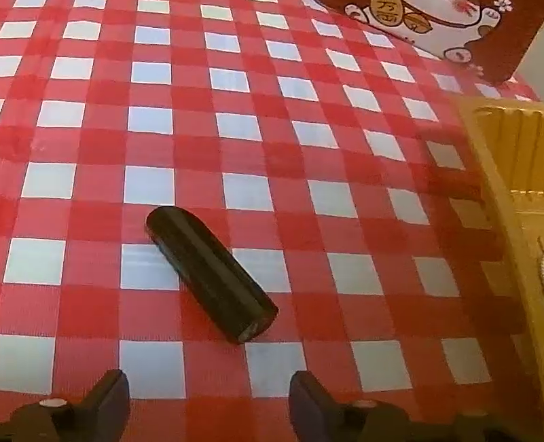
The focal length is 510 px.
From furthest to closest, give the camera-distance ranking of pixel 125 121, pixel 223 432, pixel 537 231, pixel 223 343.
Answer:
1. pixel 537 231
2. pixel 125 121
3. pixel 223 343
4. pixel 223 432

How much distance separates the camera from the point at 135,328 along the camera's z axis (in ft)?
0.672

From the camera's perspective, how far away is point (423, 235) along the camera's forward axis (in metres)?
0.296

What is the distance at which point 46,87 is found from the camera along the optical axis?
29.3 cm

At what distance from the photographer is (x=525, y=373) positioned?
0.809 ft

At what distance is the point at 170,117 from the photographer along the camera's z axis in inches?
11.94

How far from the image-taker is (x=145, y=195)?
10.11 inches

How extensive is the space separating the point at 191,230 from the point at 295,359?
0.248ft

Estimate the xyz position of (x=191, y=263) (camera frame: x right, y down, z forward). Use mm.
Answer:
(-35, 18, 220)

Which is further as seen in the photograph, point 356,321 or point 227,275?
point 356,321

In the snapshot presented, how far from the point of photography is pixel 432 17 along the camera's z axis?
1.469ft

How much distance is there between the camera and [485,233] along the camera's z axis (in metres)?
0.316

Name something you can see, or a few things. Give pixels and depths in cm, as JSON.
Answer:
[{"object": "black tube", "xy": [212, 284], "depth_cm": 21.4}, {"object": "orange tray", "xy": [496, 180], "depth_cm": 26.6}]

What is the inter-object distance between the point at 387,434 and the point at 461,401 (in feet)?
0.545

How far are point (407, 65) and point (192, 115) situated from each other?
0.753 ft

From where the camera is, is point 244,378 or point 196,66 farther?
point 196,66

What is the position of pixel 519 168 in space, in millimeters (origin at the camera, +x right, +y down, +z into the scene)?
(183, -41, 340)

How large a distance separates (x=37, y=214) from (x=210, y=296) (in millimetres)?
98
